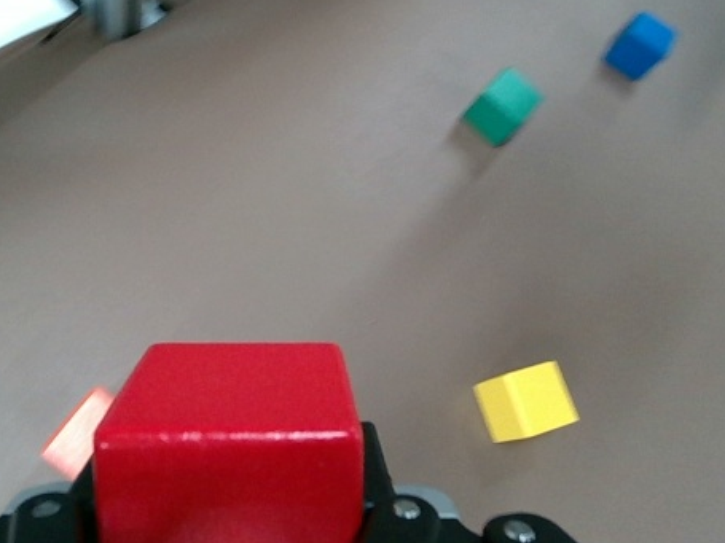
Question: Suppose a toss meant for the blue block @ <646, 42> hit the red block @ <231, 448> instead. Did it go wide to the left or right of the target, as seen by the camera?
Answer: Left.

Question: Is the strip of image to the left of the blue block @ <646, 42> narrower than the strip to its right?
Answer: No.

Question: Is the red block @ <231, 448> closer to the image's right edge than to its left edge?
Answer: No.

